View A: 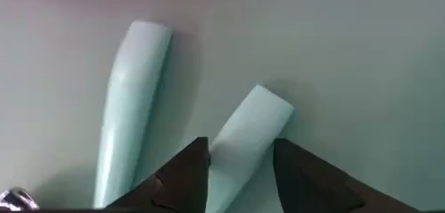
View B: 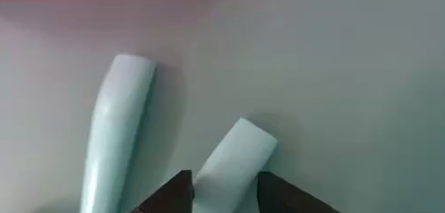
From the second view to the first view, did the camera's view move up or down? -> down
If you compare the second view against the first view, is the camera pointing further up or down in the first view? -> down
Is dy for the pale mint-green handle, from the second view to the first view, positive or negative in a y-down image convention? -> negative
